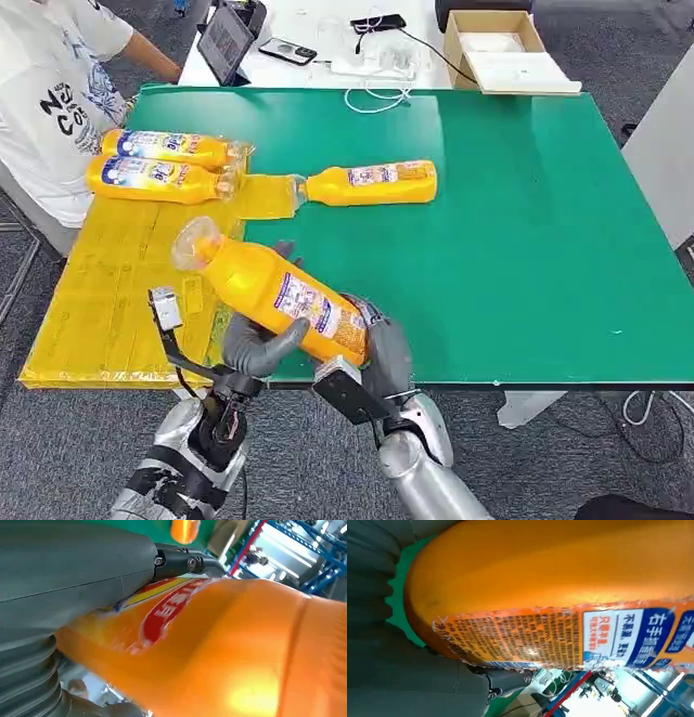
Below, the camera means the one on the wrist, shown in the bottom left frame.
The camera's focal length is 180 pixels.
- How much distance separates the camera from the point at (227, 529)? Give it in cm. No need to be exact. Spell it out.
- ninety-three centimetres
